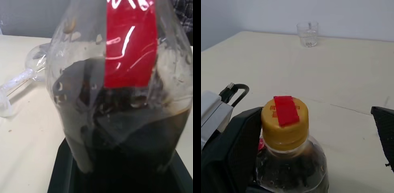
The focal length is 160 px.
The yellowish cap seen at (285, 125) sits 0.082 metres from the camera.
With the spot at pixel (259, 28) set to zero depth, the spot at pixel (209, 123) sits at -0.727 metres.
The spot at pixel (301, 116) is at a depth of 0.088 metres.
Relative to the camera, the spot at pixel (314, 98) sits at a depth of 0.407 metres.
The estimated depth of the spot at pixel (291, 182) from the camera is 0.110 metres.
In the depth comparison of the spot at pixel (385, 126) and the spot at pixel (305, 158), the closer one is the spot at pixel (385, 126).
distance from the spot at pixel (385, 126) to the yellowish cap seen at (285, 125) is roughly 0.054 metres
